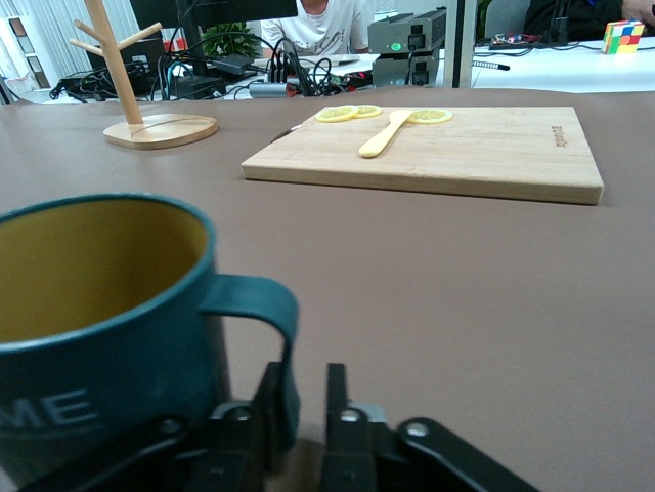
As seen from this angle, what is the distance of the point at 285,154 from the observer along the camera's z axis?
0.431m

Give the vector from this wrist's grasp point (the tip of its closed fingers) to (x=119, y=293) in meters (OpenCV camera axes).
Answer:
(-0.081, -0.044, 0.006)

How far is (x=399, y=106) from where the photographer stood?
583 mm

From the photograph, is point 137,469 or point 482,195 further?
point 482,195

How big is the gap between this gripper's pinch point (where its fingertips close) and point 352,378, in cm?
3.4

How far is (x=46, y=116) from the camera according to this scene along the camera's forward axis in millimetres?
878

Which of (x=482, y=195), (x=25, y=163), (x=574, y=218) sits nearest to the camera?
(x=574, y=218)

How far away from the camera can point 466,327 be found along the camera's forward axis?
8.38 inches

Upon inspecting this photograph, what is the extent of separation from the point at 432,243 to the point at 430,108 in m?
0.321

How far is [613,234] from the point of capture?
10.76 inches

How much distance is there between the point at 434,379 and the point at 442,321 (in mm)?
41

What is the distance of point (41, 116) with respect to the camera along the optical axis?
2.898ft

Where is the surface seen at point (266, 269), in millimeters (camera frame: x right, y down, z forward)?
(-45, 13, 278)

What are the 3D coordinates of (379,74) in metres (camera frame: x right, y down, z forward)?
(0.095, -0.345, 0.776)

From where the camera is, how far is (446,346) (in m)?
0.202

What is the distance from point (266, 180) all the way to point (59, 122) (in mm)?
651

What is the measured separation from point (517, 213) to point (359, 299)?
0.516 ft

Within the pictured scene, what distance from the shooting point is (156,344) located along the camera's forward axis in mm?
98

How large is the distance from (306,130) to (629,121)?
0.388 metres

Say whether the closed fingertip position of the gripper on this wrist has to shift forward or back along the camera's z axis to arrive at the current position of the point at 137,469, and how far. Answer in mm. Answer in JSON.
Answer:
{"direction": "back", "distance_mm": 66}

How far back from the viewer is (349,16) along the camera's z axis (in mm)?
1686

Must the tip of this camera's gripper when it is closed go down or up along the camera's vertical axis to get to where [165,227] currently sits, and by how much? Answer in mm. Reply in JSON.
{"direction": "up", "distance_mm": 71}

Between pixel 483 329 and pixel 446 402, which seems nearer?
pixel 446 402

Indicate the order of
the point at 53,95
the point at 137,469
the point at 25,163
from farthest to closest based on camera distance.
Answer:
the point at 53,95 > the point at 25,163 > the point at 137,469

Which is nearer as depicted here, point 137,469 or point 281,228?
point 137,469

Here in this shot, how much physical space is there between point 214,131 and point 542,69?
69.5 cm

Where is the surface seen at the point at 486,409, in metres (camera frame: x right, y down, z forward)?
(0.067, 0.069, 0.170)
